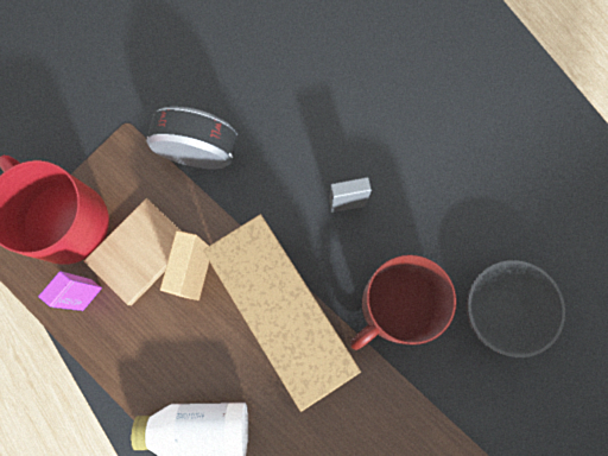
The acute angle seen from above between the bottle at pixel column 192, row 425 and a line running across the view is 1 deg.
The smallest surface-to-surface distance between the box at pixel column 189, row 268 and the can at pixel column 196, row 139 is 8 cm.
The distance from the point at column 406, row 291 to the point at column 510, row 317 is 11 cm.
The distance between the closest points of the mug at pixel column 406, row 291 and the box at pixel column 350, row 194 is 7 cm.
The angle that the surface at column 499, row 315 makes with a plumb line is 90 deg.
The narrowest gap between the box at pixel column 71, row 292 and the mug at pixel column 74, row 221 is 2 cm.
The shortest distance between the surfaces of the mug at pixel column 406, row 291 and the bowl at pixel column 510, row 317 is 2 cm.
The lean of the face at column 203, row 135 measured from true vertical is 61 deg.
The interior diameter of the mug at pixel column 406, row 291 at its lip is 8 cm.
